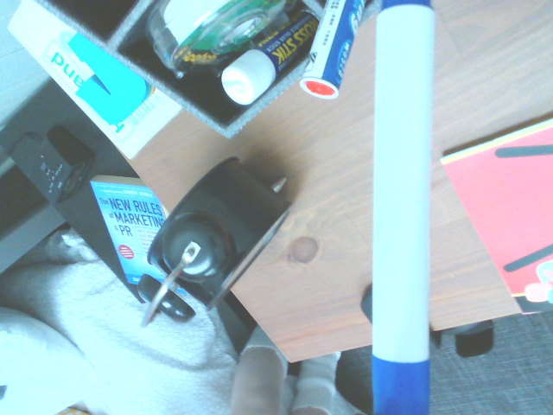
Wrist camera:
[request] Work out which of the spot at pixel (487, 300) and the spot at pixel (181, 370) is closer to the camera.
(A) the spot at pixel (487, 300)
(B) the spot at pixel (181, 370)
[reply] (A)
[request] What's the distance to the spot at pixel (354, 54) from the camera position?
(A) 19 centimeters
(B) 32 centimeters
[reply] (B)
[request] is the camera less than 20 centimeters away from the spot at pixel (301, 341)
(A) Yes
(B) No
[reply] (B)
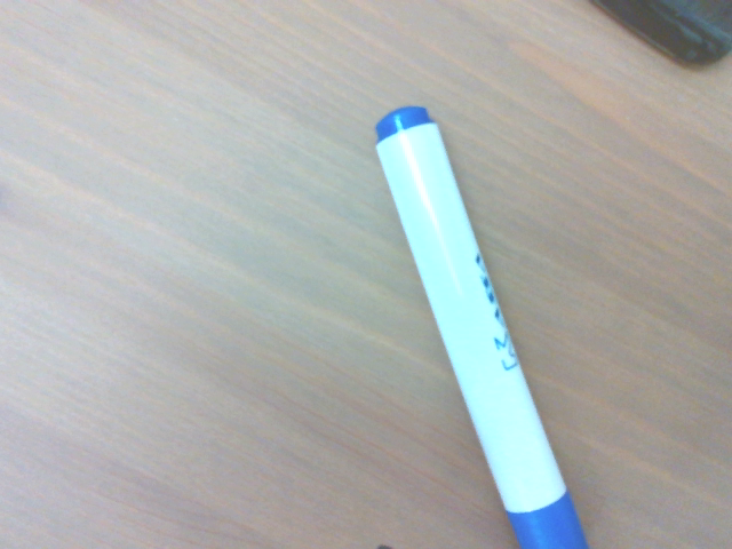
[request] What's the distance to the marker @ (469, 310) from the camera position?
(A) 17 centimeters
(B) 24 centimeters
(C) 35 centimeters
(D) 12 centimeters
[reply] (A)
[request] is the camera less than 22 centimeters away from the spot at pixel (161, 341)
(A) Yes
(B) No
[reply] (A)
